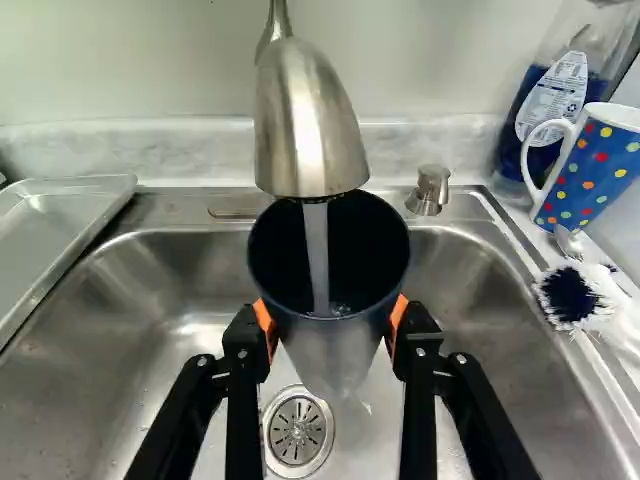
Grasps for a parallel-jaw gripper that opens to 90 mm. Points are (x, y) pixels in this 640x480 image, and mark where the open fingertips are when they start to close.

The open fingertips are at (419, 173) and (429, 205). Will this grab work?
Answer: Yes

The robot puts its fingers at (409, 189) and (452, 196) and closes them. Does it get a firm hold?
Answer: Yes

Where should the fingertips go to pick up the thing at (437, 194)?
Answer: [[406, 183], [451, 194]]

